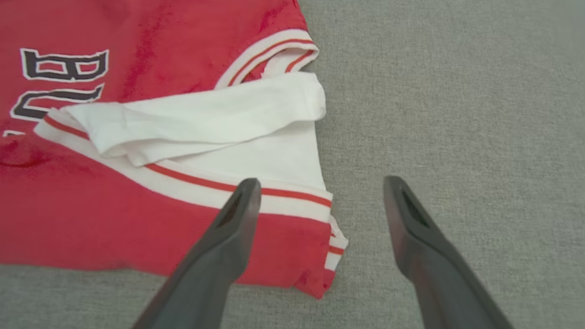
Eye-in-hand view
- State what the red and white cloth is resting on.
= a grey, fabric-like surface
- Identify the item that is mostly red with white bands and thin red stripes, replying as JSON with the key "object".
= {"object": "garment"}
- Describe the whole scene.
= A red and white garment with striped trim and partly visible dark lettering edged in white lies loosely folded on a grey, fabric-like surface. Two dark gripper fingers reach in from the bottom of the view, one over the lower part of the cloth and the other over the bare grey surface. The right side of the surface is otherwise empty.
- From where the camera stands, is the spot at column 4, row 68 or the garment at column 114, row 200 closer?
= garment at column 114, row 200
